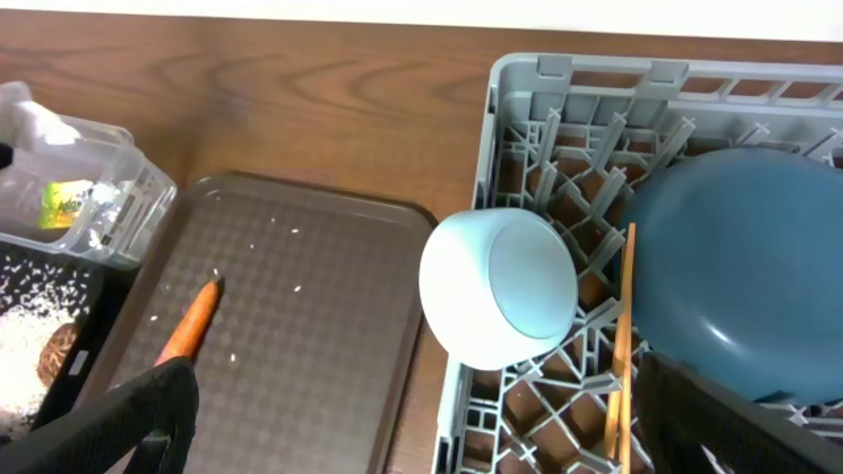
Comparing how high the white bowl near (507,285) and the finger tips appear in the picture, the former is higher.
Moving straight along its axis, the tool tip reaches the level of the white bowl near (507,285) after 160 millimetres.
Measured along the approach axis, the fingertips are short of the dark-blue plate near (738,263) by 188 millimetres.
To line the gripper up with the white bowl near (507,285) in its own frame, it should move 56 millimetres to the right and 69 millimetres down.
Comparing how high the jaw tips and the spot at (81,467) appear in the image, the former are higher.
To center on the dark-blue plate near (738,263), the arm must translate right.
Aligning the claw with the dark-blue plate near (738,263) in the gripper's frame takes 220 millimetres to the right and 69 millimetres down.
